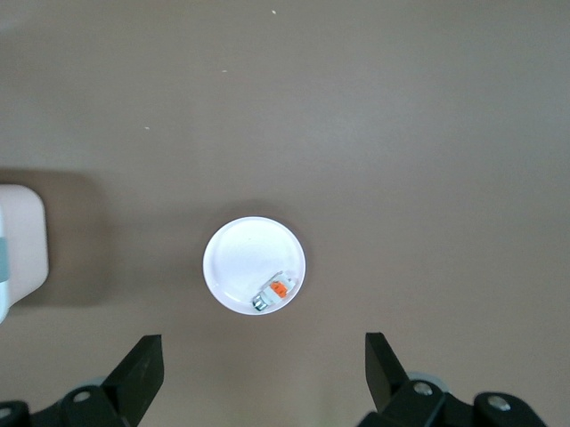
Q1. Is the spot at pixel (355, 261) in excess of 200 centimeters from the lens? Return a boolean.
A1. False

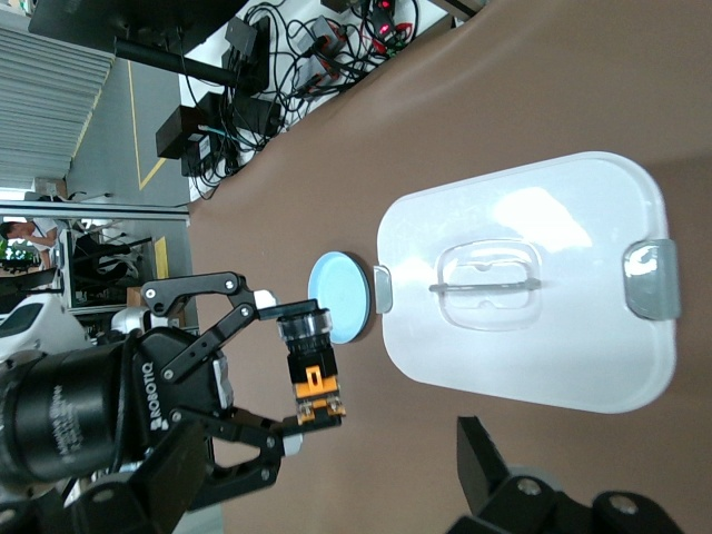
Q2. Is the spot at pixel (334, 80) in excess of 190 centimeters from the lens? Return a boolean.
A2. False

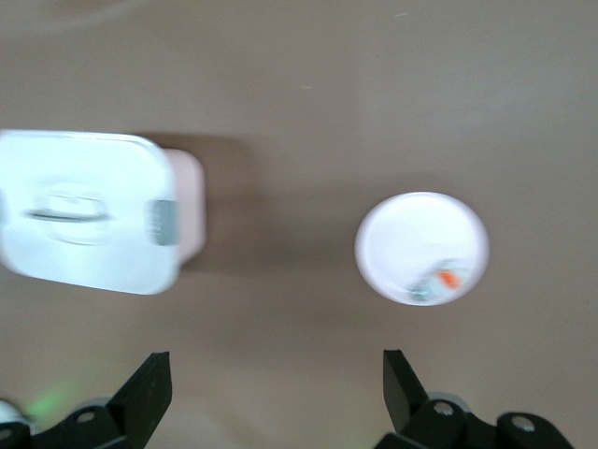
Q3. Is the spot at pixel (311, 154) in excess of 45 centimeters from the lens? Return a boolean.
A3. True

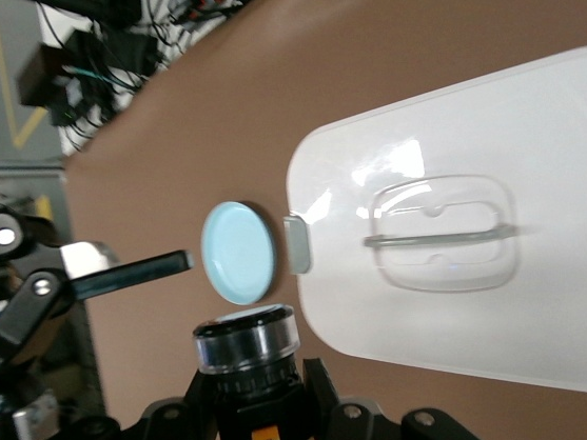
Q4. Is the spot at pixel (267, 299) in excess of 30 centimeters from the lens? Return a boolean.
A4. True

